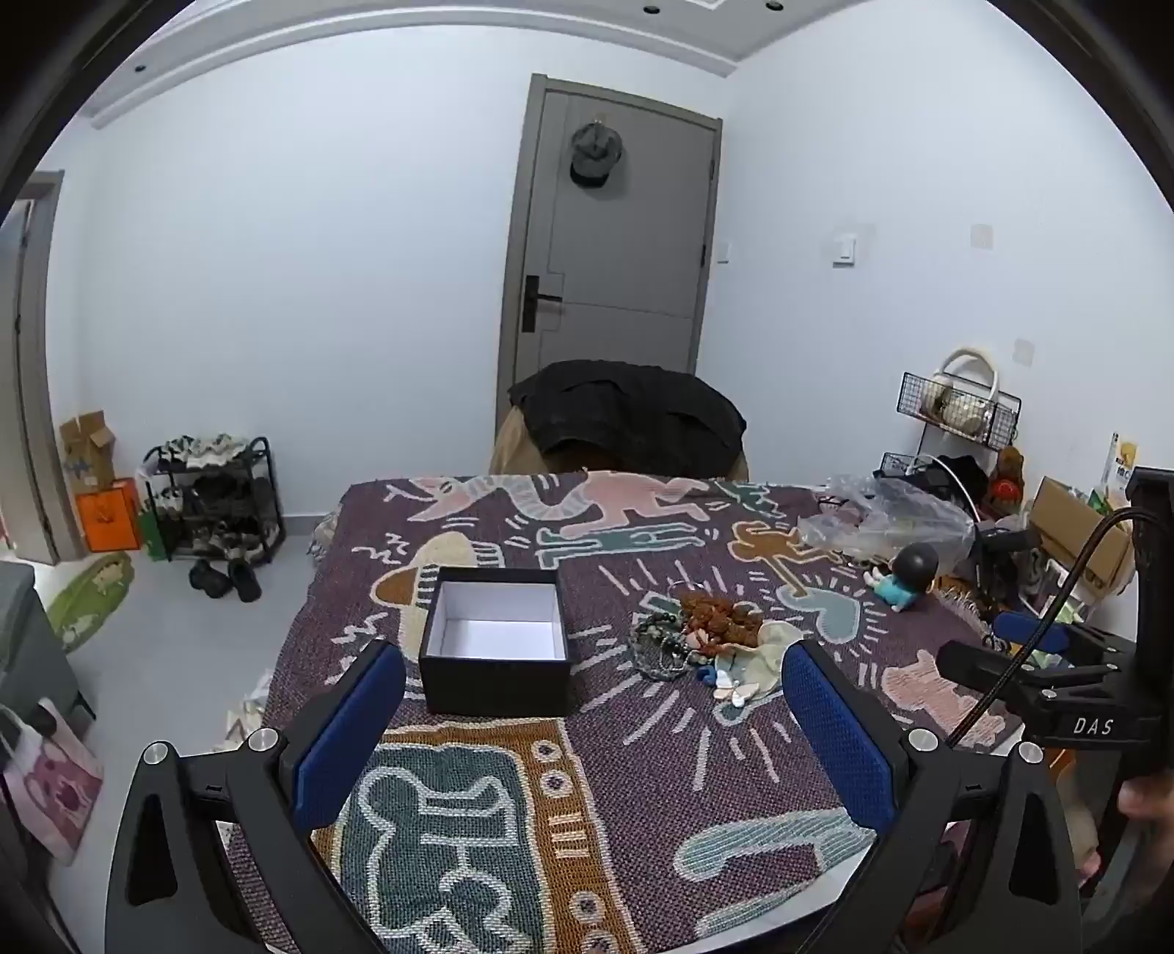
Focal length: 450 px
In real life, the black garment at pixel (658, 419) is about 47.9 cm long.
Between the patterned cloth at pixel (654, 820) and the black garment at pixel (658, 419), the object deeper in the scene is the black garment.
